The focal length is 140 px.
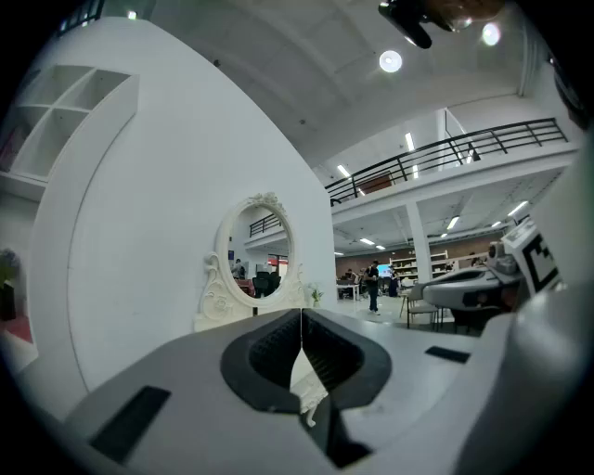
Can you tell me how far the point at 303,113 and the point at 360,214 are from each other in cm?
329.8

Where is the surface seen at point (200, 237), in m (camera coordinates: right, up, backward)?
(-0.459, 0.005, -0.581)

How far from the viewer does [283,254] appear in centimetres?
97.3

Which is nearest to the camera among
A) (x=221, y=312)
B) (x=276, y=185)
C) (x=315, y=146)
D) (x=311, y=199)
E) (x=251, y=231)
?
(x=221, y=312)

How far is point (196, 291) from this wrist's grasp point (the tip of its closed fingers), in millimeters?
641

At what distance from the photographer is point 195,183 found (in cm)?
59.3

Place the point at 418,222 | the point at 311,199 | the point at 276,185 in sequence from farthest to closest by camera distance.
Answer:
the point at 418,222 > the point at 311,199 > the point at 276,185

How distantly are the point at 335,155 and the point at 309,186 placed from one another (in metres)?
3.933

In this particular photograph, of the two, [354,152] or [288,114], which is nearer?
[288,114]

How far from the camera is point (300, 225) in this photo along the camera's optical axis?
1.130 m

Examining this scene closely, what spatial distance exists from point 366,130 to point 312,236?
4.358 meters

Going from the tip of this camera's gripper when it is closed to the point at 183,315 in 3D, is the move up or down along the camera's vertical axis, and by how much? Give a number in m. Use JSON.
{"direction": "down", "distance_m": 0.280}

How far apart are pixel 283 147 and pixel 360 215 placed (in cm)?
264.2

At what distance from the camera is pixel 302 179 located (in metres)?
1.302

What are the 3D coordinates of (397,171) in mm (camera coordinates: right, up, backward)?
(2455, 1660, -2829)

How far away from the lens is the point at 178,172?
0.534m

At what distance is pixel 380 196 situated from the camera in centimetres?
286.2

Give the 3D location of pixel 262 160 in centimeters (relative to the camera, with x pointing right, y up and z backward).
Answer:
(-27.2, 58.3, -95.6)

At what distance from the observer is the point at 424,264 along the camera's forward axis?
2135 mm

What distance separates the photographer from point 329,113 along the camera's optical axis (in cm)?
312.6

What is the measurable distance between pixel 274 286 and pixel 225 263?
36.4cm

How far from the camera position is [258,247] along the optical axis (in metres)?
0.843

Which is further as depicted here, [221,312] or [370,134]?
[370,134]

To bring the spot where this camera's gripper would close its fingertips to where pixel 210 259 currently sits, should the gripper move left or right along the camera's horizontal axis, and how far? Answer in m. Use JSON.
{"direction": "left", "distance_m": 0.413}

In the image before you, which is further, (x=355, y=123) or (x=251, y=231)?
(x=355, y=123)

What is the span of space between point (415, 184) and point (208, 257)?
3592 mm

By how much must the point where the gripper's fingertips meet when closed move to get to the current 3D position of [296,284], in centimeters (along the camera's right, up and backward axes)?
(-2.0, -26.5, -82.0)
